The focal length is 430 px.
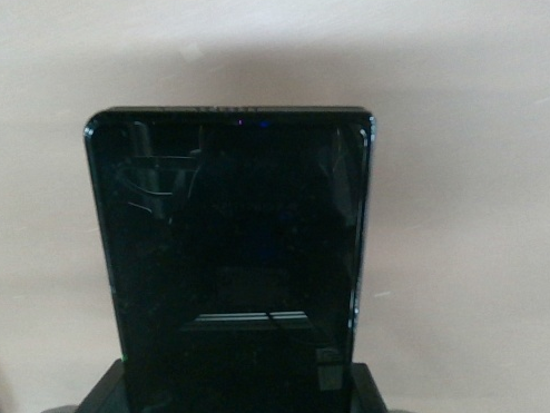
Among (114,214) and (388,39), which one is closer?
(114,214)

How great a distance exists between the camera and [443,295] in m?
0.203

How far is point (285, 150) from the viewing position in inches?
4.23

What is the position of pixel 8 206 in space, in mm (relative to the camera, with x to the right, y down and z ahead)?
(-122, 0, 196)

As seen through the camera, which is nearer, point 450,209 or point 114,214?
point 114,214

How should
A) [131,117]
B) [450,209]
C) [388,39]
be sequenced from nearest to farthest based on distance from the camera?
[131,117] → [388,39] → [450,209]

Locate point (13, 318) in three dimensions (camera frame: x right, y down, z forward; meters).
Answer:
(-0.136, 0.059, 0.220)

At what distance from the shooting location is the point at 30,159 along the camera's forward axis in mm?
187

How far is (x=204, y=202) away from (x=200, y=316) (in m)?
0.036

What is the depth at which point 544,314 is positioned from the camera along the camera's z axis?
0.669 feet

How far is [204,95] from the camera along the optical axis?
0.569 ft

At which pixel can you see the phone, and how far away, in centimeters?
(236,287), 12.1 centimeters

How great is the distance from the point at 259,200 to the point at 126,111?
0.130 feet

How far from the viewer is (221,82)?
172 millimetres

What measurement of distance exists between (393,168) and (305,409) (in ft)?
0.331

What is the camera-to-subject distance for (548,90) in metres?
0.166

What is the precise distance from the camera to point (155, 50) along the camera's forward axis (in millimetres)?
168
